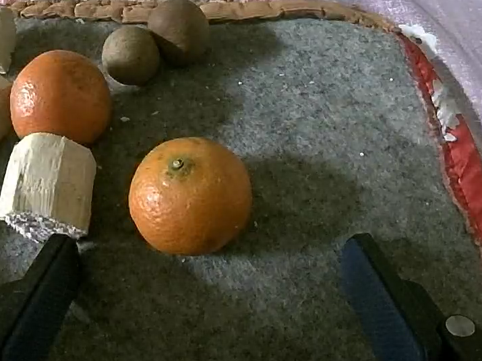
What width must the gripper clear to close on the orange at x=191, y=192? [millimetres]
Something like 32 millimetres.
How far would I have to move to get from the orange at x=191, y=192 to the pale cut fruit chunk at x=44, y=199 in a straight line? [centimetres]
Looks like 3.9 centimetres.
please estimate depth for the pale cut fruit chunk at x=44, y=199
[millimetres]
About 104 millimetres from the camera.
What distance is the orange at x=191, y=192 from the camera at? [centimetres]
It's about 10.2 centimetres away.
